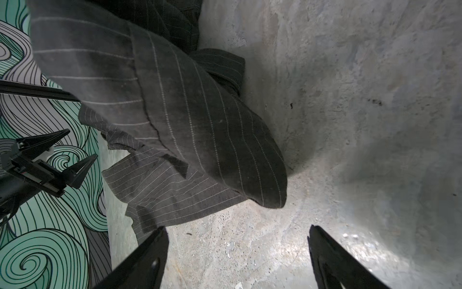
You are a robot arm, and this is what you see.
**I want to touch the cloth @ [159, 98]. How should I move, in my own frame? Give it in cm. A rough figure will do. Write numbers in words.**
left: four centimetres / up: seven centimetres / forward: two centimetres

